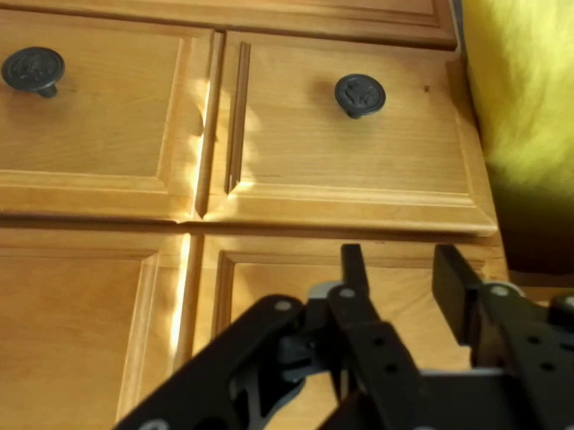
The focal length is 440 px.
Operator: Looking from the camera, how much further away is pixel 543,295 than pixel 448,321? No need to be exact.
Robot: 9 centimeters
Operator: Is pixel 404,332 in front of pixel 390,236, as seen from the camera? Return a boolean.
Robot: True
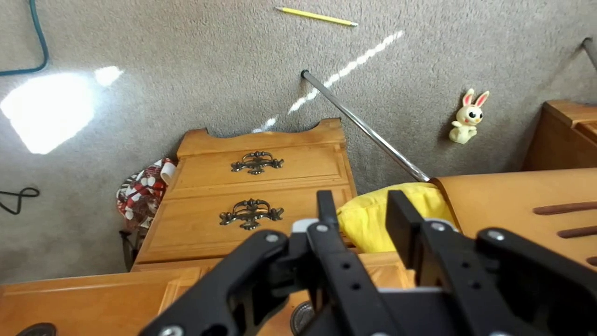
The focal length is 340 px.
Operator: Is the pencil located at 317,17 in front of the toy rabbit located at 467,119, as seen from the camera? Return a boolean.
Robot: True
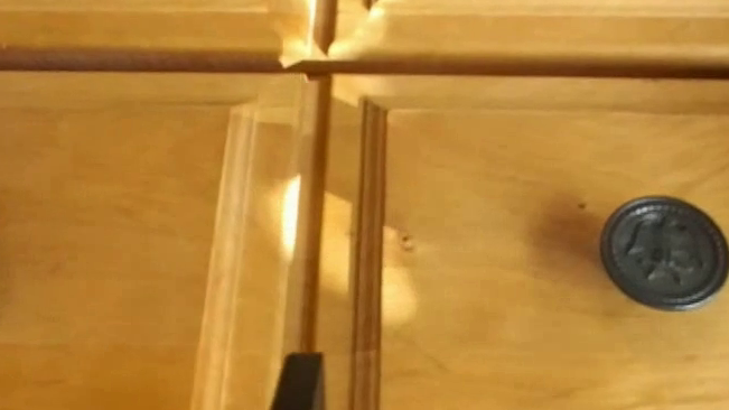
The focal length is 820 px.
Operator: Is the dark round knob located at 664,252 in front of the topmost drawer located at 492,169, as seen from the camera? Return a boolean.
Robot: True
